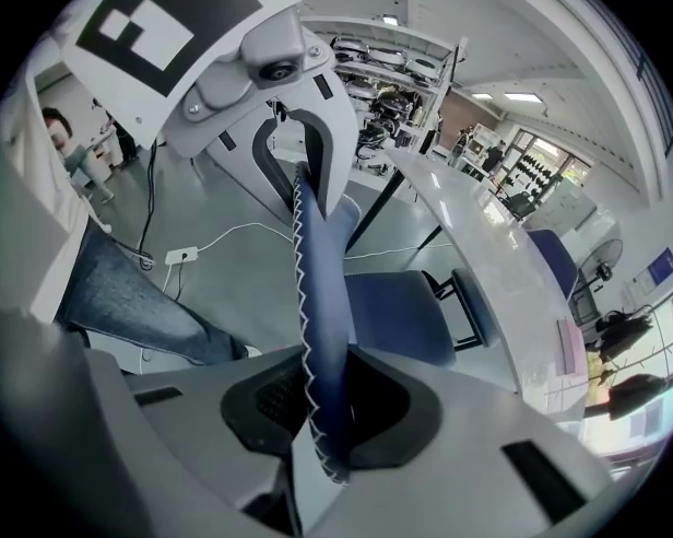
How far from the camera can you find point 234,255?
1.034 meters

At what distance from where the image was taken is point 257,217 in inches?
48.88

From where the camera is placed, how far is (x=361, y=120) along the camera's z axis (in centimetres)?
119.7

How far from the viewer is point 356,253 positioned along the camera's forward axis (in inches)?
47.94

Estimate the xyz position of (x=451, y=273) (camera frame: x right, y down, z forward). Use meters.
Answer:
(0.544, 0.025, 0.684)

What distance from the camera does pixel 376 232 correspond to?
1369 millimetres

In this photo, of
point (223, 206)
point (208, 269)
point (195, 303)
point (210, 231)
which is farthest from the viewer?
point (223, 206)

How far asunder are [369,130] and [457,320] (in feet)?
6.521

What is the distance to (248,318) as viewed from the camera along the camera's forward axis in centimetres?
86.1

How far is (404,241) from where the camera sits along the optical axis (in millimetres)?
1382

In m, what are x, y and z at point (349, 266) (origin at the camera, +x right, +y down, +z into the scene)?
(0.088, -0.019, 1.149)

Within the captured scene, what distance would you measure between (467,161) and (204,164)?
16.349ft

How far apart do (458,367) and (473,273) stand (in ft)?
3.464

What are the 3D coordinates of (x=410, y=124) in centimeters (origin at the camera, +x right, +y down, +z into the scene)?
(71.2, -140.2, 119.6)

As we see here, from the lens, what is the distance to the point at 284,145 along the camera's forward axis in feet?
7.914

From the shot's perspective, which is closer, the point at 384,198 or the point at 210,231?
the point at 384,198

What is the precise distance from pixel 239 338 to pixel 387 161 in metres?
2.027

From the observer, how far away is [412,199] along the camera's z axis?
2398mm

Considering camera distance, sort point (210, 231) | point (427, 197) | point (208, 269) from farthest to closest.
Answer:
point (210, 231)
point (208, 269)
point (427, 197)

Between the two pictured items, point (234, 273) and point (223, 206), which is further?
point (223, 206)

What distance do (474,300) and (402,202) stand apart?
142.0 cm

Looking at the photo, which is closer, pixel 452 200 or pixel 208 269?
pixel 452 200

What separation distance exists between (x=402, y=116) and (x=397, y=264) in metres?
1.398
